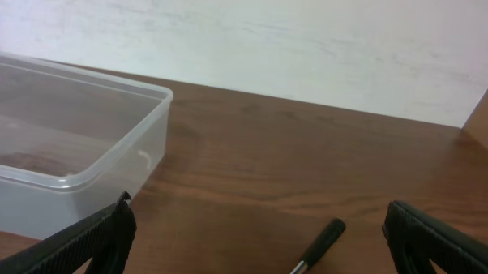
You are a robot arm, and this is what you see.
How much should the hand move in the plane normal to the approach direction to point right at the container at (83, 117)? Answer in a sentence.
It's 254 millimeters to the left and 73 millimeters down in the gripper's frame.
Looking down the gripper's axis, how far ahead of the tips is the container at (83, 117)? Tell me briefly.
Approx. 278 millimeters.
